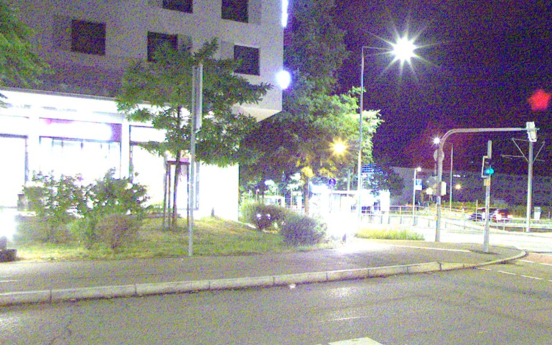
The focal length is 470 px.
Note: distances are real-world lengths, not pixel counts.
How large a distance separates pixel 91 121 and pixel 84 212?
946 centimetres

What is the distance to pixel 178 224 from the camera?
1487 centimetres

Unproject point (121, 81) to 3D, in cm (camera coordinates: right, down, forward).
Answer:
(-437, -249, 1441)

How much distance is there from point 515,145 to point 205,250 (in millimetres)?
33306

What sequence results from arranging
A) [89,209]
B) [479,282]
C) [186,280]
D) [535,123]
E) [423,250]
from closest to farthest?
[186,280]
[479,282]
[89,209]
[423,250]
[535,123]

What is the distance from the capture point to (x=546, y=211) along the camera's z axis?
5975 centimetres

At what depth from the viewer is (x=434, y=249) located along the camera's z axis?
12.6m

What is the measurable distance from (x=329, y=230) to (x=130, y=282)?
7.33 metres

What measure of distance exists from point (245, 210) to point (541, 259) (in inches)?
400

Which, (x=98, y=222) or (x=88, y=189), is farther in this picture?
(x=88, y=189)

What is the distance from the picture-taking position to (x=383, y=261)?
9.54 meters

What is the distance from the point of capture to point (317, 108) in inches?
1277

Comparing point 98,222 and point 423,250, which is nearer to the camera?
point 98,222

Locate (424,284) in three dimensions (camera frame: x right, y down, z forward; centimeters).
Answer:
(255, 185, 776)

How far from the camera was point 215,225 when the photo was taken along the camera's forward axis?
16116 millimetres

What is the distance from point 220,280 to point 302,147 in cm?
2279

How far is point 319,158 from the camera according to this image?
30651mm

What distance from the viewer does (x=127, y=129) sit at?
20.8m

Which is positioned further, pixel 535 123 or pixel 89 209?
pixel 535 123

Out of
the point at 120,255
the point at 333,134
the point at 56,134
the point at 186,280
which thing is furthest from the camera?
the point at 333,134

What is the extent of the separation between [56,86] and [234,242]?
938 centimetres

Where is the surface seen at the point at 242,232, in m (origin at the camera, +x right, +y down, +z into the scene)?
(-0.94, 1.66, 13.64)

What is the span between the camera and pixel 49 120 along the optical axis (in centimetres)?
1975
